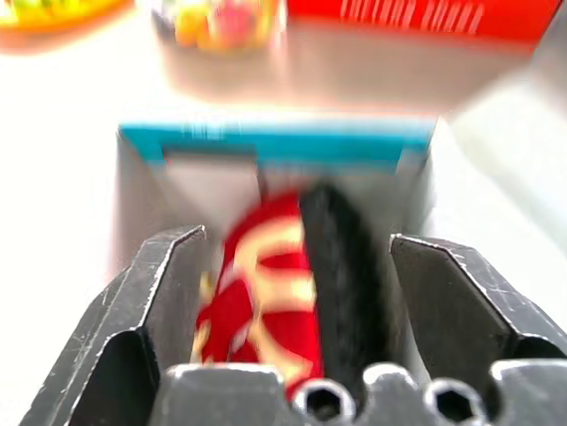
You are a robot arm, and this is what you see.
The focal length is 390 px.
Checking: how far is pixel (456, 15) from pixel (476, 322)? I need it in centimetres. approx 30.9 cm
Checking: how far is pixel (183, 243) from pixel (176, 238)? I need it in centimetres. approx 0.2 cm
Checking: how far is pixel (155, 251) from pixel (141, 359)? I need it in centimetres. approx 2.1 cm
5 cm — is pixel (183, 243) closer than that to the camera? No.
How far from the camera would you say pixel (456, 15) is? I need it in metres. Looks like 0.306 m.
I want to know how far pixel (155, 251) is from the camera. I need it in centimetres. I'd estimate 7.4 cm.
